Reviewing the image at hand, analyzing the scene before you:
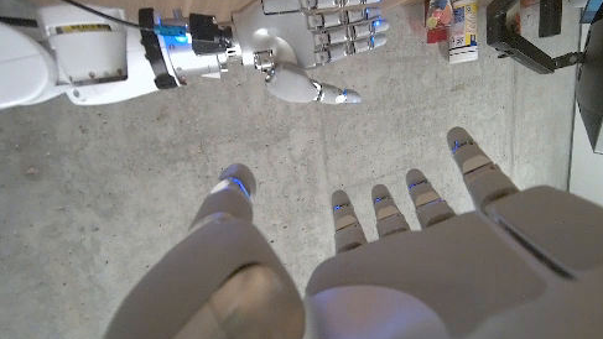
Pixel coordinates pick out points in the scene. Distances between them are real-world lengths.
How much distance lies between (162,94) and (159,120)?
59 mm

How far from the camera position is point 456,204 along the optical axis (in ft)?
4.084

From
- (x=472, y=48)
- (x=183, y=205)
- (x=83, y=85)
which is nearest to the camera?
(x=83, y=85)

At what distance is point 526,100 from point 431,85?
2.534 feet

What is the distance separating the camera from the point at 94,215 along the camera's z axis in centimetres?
71.5

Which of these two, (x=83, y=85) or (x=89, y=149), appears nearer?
(x=83, y=85)

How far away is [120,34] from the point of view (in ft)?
0.970

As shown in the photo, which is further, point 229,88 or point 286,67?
point 229,88

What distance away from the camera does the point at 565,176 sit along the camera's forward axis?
1694mm

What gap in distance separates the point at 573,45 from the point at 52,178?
7.403 ft

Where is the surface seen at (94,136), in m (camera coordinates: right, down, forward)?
(-0.459, -0.069, 0.689)

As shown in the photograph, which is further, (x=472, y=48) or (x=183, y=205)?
(x=472, y=48)

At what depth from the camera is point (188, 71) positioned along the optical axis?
1.020 feet

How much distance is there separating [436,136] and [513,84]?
1.992ft

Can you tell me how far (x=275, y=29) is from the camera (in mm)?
315

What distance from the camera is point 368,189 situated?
1012 mm

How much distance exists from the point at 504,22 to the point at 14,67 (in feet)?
2.967

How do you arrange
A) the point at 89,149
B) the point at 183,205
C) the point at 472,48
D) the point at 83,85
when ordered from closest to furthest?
the point at 83,85 < the point at 89,149 < the point at 183,205 < the point at 472,48

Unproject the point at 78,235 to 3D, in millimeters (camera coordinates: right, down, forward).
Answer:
(-503, 139, 710)

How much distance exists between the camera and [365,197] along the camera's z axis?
101.4 cm

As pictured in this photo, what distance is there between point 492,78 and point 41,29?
1.505 m

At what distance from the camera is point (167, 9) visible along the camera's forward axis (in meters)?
0.575

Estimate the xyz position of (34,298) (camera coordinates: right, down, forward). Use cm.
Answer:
(-58.2, 26.2, 70.1)
